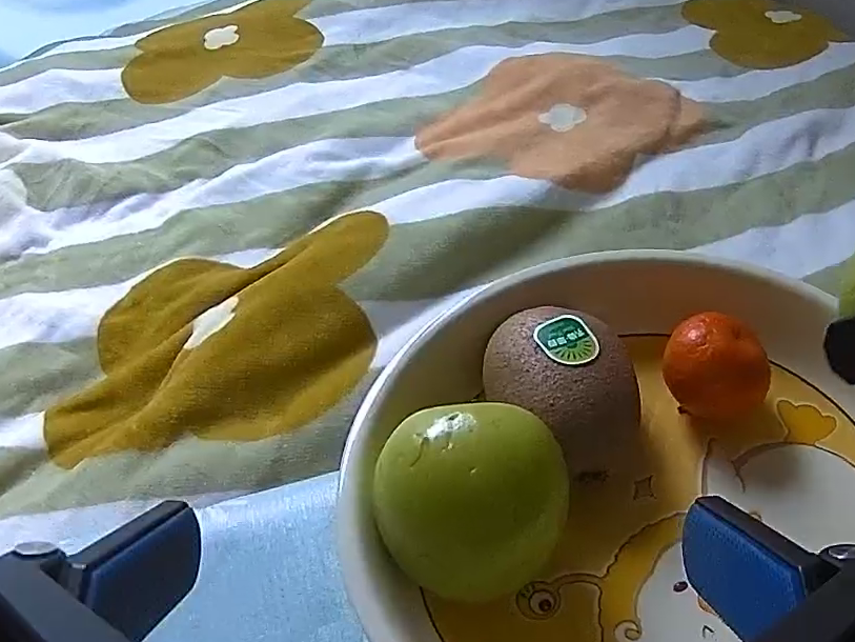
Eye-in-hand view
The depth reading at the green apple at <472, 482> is 20.2 centimeters.
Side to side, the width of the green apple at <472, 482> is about 5.3 centimeters.
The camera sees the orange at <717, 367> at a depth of 24.5 centimeters.
